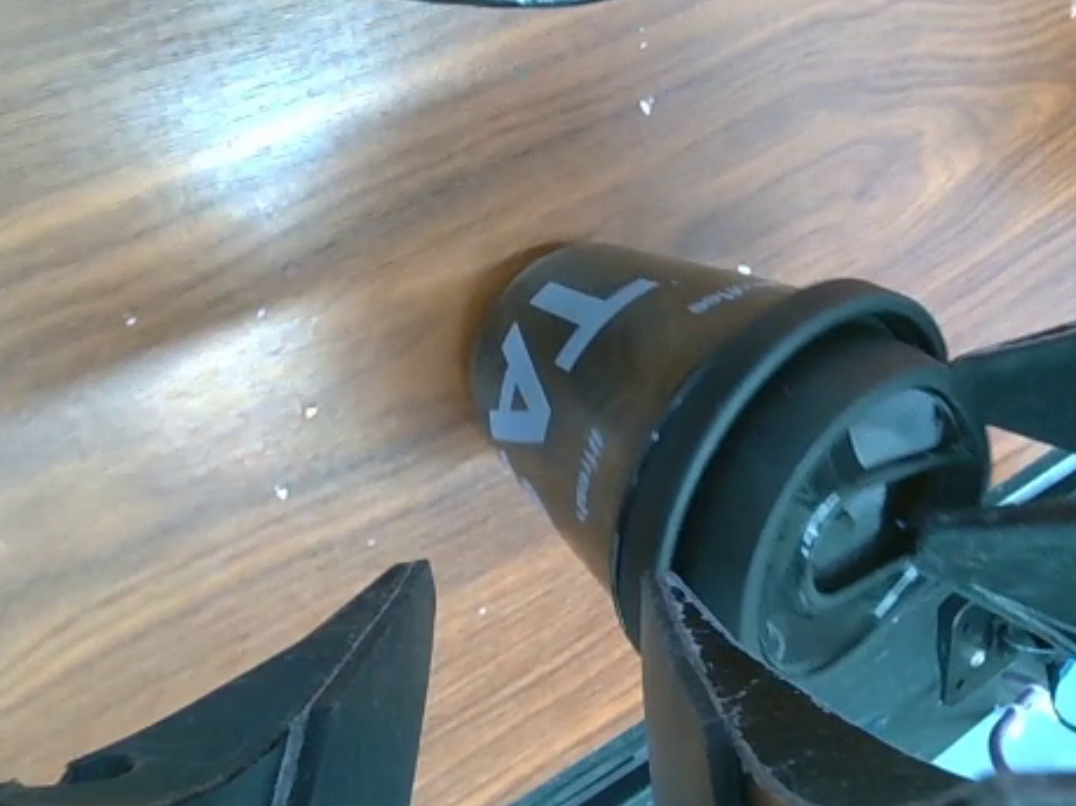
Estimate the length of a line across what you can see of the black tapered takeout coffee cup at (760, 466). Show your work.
Real span ≈ 11.3 cm
Edge pixels: (484, 427), (978, 497)
Apparent span = √((978 - 484)² + (497 - 427)²) = 499 px
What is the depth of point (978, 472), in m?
0.184
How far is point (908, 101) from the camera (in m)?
0.295
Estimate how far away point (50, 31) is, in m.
0.165
